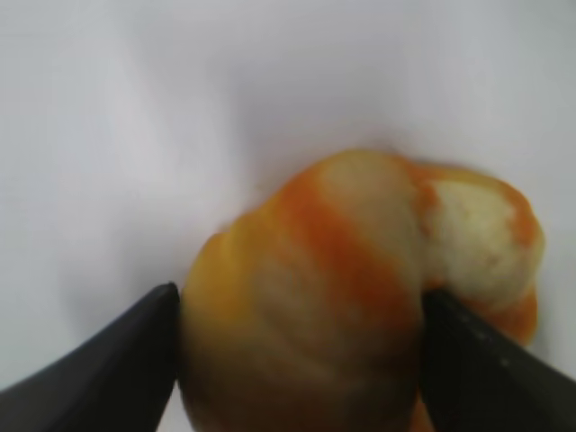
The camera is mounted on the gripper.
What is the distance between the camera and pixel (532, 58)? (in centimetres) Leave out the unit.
11.9
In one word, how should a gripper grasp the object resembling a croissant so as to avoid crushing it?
Gently
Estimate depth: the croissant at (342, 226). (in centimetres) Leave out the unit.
10.1
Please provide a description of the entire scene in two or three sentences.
A blurred, close-up view shows a rounded yellow and orange object resembling a croissant against a pale background. Dark, out-of-focus gripper fingers appear at the lower left and lower right, on either side of the object.
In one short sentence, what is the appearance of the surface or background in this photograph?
It is a plain, pale whitish-grey area with soft shadows.
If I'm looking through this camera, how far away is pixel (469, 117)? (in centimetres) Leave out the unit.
12.3
